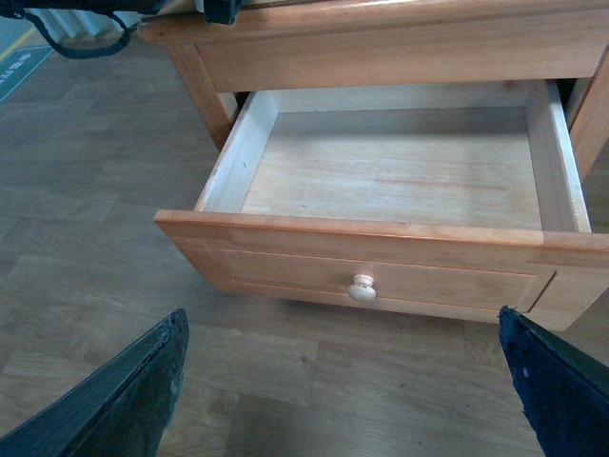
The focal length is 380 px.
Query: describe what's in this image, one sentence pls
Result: A wrist-camera view looking down at a piece of wooden furniture over a grey-brown plank floor, with its empty drawer pulled out and two dark gripper fingers at the lower corners.
Query: Looking at this photo, what's the depth of the wood-plank floor near x=95, y=239 in mm? Format: JSON
Result: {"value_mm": 910}
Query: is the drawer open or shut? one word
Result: Open
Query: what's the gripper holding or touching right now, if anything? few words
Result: Nothing, fingers are empty
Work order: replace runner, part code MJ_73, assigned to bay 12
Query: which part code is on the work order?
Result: The part code is MJ_73.
